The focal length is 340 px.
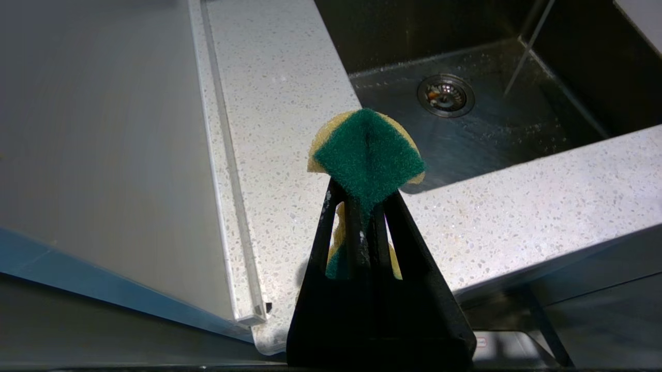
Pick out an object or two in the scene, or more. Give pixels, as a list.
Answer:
- green-and-yellow sponge [369,155]

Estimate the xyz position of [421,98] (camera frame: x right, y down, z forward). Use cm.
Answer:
(18.8, -19.3, 70.0)

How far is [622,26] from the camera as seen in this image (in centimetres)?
58.7

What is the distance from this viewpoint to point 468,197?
13.28 inches

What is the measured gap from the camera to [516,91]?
70.6 centimetres

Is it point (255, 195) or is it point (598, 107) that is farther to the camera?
point (598, 107)

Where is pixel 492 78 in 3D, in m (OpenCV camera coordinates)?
(0.349, -0.244, 0.724)

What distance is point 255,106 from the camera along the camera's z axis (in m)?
0.401

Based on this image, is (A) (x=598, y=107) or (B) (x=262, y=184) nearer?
(B) (x=262, y=184)

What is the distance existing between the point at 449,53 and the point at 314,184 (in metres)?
0.574

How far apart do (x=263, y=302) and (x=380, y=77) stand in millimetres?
574

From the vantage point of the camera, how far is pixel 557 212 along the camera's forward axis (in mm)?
329

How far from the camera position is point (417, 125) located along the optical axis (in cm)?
66.6

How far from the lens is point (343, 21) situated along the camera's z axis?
622mm

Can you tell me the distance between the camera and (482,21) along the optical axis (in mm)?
702

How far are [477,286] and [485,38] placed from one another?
0.650 meters

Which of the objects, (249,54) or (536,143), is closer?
(249,54)

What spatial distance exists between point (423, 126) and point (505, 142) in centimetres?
16.0
